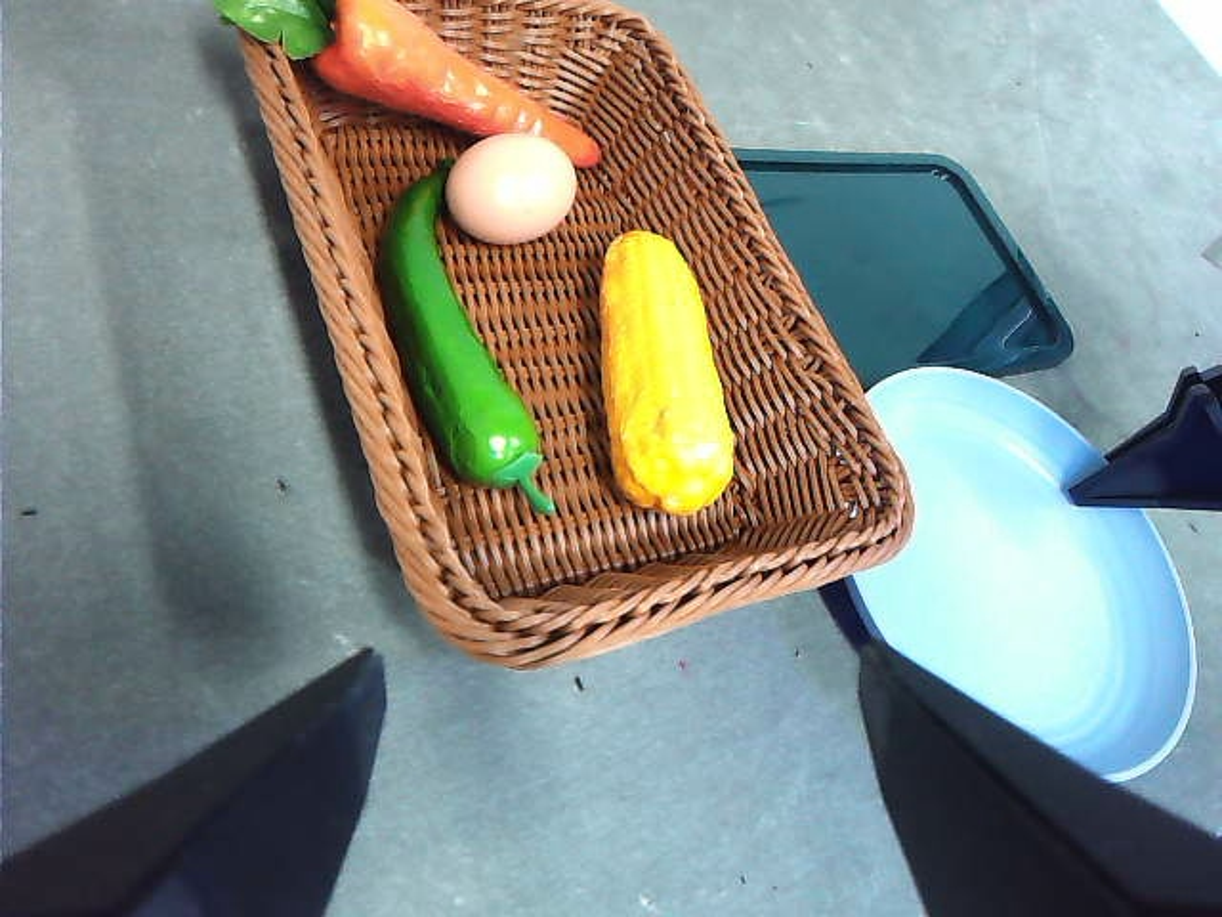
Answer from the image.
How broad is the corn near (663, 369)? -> 1.7 inches
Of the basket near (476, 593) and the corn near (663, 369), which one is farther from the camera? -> the corn
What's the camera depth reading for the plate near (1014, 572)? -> 16.8 inches
